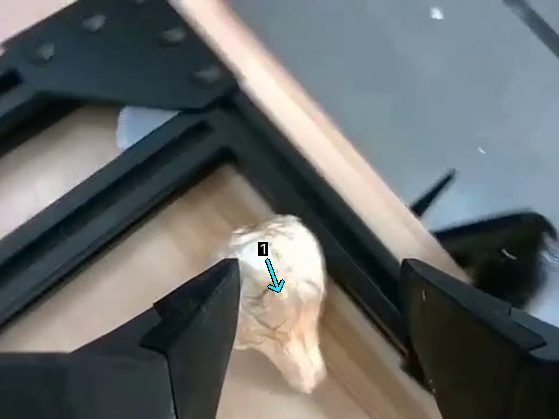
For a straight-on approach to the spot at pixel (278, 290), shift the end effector 1.4 centimeters to the left and 0.9 centimeters down.
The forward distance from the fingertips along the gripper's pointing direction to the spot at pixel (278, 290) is 0.8 centimeters.
